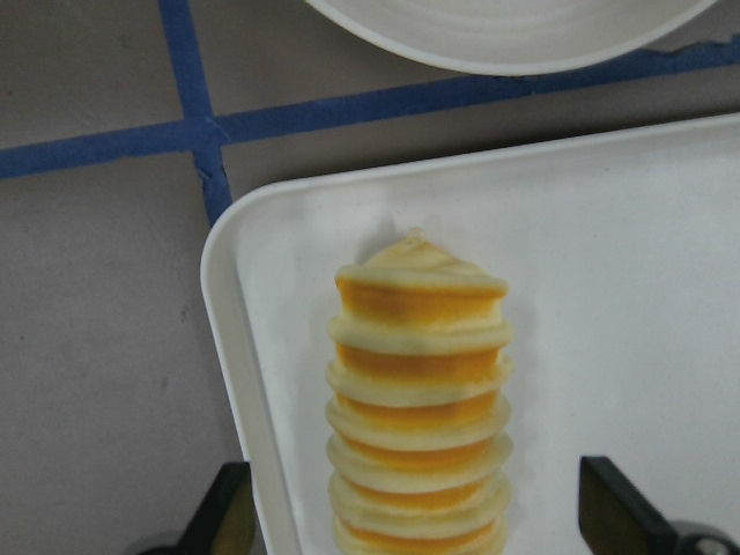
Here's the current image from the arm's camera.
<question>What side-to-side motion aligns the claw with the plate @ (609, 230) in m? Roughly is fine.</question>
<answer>right: 0.08</answer>
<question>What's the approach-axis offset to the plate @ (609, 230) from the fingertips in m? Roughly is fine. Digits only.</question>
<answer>0.05</answer>
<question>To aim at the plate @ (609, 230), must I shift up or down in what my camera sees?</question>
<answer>up</answer>
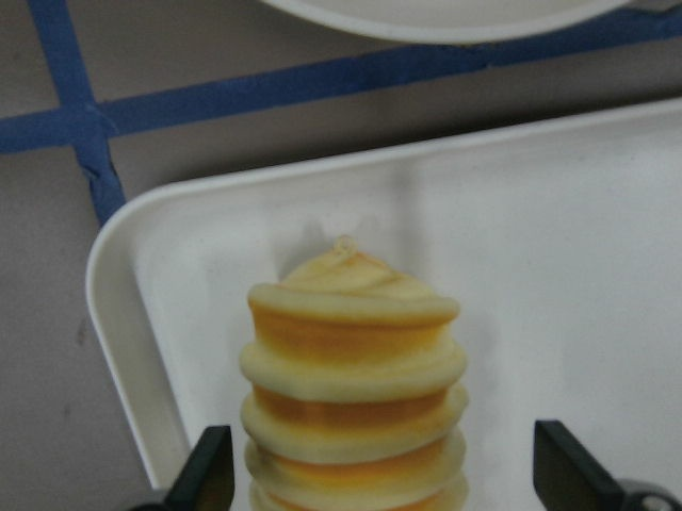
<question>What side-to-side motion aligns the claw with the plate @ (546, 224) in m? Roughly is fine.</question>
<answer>right: 0.05</answer>
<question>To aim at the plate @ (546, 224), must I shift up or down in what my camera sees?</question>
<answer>up</answer>
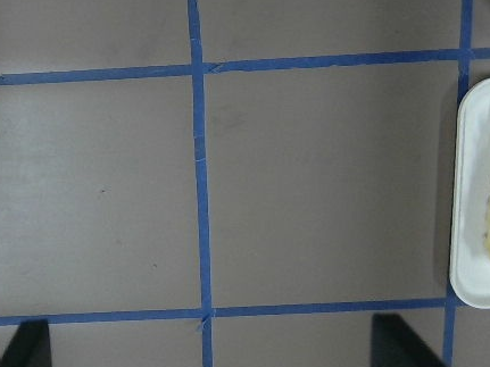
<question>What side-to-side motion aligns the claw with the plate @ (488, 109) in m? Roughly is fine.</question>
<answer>right: 0.27</answer>
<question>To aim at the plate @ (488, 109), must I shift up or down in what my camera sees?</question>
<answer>up</answer>
